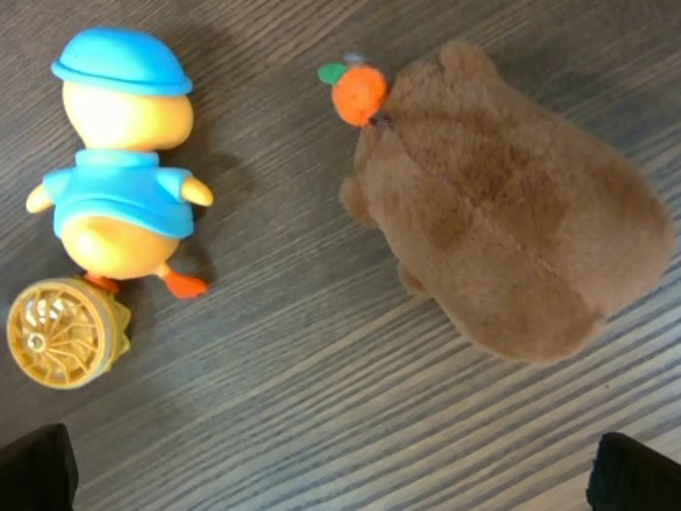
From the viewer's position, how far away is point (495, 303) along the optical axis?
0.16 meters

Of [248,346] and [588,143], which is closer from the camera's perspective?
[588,143]

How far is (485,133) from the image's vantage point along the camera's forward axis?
15.9 cm

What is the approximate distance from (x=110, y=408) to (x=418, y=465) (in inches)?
6.09

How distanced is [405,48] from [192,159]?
10.9 centimetres

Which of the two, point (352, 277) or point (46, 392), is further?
point (46, 392)

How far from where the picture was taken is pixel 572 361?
23.2 centimetres

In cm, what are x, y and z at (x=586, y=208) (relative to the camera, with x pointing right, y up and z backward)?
(7.0, 1.3, -14.9)

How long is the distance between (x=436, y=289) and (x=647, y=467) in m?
0.10

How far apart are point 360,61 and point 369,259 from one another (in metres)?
0.09

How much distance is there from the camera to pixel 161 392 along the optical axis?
262mm

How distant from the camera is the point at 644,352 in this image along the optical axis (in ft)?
0.75

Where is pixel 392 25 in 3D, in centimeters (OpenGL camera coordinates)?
(2.3, 10.1, -23.2)

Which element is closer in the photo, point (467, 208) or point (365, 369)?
point (467, 208)

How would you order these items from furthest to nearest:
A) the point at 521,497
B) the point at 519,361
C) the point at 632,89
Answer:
1. the point at 521,497
2. the point at 632,89
3. the point at 519,361

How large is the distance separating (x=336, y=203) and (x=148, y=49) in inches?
3.93

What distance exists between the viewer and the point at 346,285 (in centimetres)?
24.4

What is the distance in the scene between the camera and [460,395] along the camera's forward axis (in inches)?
9.47

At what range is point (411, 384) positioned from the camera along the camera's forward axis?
0.24 metres

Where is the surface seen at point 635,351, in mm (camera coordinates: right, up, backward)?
(128, -41, -228)

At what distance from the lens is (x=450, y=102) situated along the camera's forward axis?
169mm

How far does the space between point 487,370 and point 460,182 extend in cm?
11.5

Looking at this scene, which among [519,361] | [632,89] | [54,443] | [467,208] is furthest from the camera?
[632,89]
